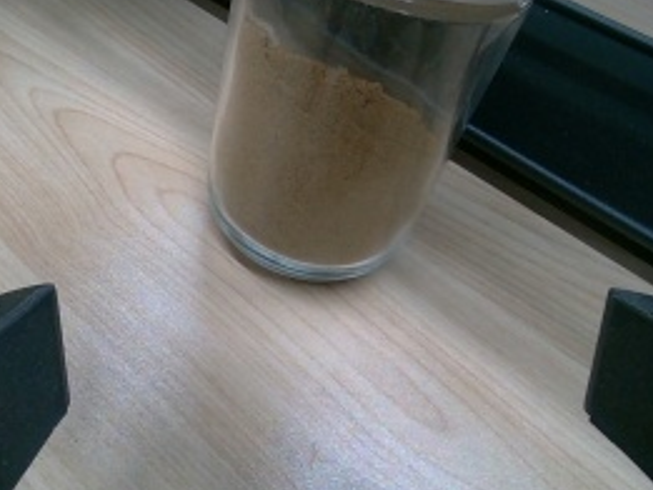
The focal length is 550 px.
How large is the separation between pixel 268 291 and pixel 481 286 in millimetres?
56

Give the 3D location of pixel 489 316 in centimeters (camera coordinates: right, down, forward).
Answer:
(4.0, 1.8, 13.7)

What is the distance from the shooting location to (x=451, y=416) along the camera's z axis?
0.113 metres

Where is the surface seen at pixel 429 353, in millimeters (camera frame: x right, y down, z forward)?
(23, 24, 123)

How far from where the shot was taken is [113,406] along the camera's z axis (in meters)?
0.094

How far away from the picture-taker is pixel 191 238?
0.129 meters

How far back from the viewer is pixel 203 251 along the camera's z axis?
0.418ft

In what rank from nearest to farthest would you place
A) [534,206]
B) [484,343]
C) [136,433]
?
[136,433], [484,343], [534,206]

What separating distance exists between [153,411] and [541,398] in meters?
0.083

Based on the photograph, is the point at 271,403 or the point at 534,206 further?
the point at 534,206

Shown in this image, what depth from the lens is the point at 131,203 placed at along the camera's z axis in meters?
0.132

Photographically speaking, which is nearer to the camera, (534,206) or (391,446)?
(391,446)

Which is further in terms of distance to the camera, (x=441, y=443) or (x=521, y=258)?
(x=521, y=258)

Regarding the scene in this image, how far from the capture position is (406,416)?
0.110 m

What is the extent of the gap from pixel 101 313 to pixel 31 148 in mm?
59

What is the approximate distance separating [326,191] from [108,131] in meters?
0.078

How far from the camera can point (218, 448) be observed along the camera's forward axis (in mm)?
94

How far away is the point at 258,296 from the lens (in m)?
0.122

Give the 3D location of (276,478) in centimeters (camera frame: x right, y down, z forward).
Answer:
(-0.9, 4.1, 9.3)

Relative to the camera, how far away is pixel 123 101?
16.3 centimetres

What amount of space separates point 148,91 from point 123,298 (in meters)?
0.086

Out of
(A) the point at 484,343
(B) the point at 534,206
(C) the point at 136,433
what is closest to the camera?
(C) the point at 136,433

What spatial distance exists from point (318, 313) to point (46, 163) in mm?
80
